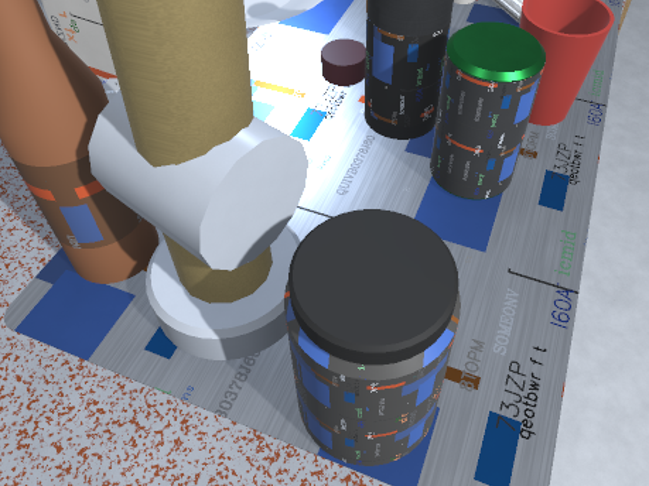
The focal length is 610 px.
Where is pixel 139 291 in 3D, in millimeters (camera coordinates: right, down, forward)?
(-124, 32, 424)

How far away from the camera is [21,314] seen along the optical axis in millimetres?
417

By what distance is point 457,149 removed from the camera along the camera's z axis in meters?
0.425

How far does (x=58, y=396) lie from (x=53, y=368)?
0.020m

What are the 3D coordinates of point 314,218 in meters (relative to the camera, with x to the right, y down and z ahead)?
(-0.007, -0.019, 0.458)

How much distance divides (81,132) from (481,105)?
0.242m

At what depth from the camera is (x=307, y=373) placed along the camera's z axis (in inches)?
11.22

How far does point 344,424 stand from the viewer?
0.304 meters

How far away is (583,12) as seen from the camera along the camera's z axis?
47.1cm

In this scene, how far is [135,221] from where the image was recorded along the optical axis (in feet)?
1.321

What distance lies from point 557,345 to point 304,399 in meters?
0.174

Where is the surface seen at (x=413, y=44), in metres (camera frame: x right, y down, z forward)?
(0.066, -0.146, 0.429)

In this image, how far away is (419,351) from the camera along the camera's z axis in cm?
25.6

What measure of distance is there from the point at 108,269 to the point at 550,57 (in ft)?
1.177

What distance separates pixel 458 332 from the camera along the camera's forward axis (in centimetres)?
39.6

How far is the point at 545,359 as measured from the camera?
0.383 metres
